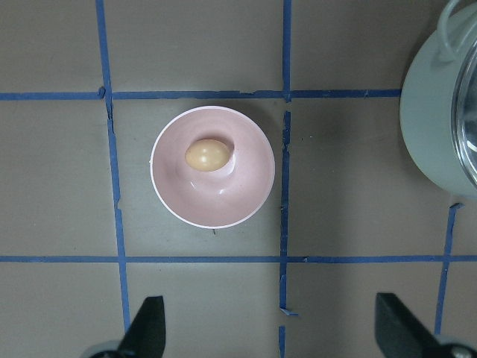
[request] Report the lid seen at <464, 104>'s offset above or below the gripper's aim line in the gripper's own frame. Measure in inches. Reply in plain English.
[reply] The gripper's vertical error to the lid seen at <464, 104>, expressed in its own frame, is 4.4in up.
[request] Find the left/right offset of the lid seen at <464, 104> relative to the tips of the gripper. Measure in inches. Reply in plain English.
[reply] The lateral shift required before the jaws line up with the lid seen at <464, 104> is 8.2in to the right.
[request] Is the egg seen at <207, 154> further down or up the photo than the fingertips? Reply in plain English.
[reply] In the photo, the egg seen at <207, 154> appears further up.
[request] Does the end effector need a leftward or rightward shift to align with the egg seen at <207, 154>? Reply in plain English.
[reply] To reach the egg seen at <207, 154>, the hand has to go left.
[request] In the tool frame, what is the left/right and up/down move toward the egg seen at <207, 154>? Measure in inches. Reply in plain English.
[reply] To center the egg seen at <207, 154> on the tool axis, the gripper moves 2.2in to the left and 2.3in up.
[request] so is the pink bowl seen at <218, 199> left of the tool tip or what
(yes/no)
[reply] Yes
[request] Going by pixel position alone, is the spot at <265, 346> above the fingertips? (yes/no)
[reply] No.
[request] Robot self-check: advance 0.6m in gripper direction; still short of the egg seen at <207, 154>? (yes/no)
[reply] No
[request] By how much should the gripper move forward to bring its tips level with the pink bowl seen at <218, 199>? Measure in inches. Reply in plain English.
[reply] For the fingertips to be even with the pink bowl seen at <218, 199>, the arm must advance 12.3in.
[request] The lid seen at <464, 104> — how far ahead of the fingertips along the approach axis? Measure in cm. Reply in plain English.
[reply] Ignoring sideways offset, the lid seen at <464, 104> is ahead of the fingertips along the gripper's pointing direction by 19.8cm.
